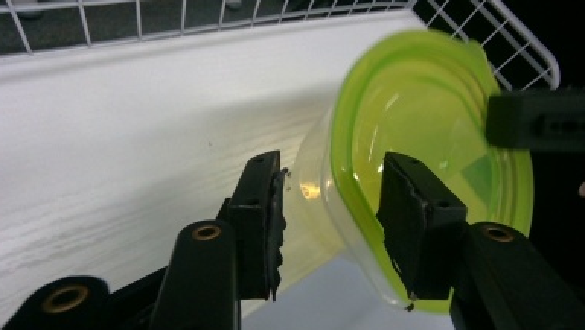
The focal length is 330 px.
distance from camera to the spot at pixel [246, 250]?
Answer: 0.08 m
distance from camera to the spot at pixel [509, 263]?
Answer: 0.06 m
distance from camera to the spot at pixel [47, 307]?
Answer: 0.05 m
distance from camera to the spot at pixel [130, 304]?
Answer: 0.06 m
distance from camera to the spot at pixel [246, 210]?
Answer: 0.07 m
